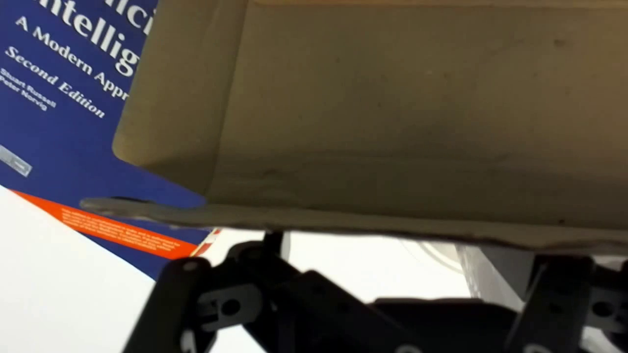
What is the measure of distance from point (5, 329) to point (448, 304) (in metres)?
0.513

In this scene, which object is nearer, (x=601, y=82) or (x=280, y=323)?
(x=280, y=323)

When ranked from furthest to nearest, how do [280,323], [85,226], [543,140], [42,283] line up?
[42,283] > [85,226] > [543,140] > [280,323]

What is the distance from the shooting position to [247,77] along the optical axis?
0.163 meters

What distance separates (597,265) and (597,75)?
84 millimetres

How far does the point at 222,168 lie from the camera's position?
0.492ft

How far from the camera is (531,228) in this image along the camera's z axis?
12.8cm

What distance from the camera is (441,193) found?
0.465ft

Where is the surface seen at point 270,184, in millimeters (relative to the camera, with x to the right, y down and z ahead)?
(-19, 3, 147)

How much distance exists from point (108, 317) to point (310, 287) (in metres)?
0.379

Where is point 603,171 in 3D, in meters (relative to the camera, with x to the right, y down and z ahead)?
(0.111, -0.002, 0.140)

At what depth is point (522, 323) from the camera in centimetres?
7.7

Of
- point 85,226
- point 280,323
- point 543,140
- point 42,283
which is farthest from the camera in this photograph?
point 42,283

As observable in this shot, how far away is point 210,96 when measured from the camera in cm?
15.7

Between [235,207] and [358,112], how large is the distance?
0.065 m

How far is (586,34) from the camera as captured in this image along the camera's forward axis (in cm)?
15.8

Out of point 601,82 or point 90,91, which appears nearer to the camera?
point 601,82

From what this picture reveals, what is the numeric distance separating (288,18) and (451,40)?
7.7cm

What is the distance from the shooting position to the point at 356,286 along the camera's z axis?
325mm

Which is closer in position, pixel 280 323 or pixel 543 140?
pixel 280 323

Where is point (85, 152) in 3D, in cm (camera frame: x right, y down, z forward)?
(-16.4, -1.8, 25.6)

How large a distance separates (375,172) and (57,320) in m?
0.418

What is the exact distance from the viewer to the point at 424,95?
15.4 centimetres
